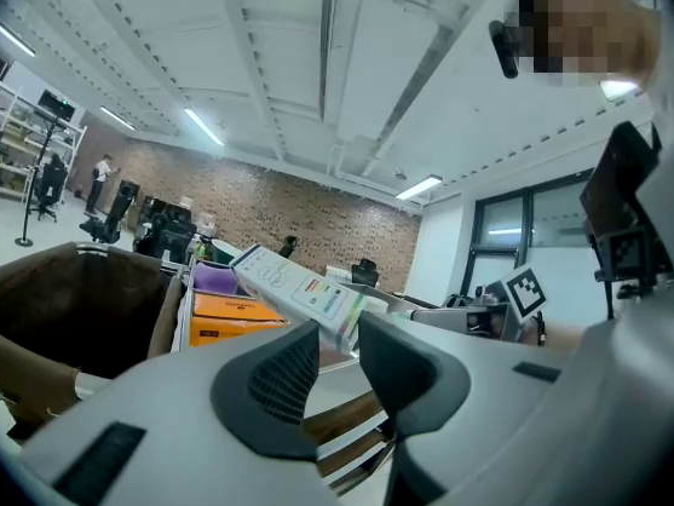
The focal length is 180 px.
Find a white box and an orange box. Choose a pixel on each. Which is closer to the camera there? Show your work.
White box: at (297, 289), depth ≈ 11.3 cm
Orange box: at (231, 318), depth ≈ 23.6 cm
Compare the depths: 11.3 < 23.6
Answer: white box
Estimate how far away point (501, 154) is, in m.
1.834
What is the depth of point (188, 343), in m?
0.150
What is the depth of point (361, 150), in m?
2.861
